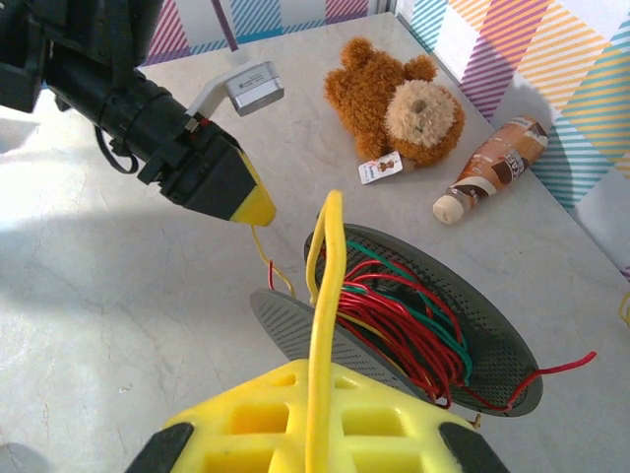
Is the bottle seen at (x=519, y=143) lost if only the right half of the frame is kept?
No.
Counting the bottle seen at (x=519, y=143) and the teddy bear seen at (x=388, y=102), how many lie further right in the image than the teddy bear seen at (x=388, y=102): one or none?
One.
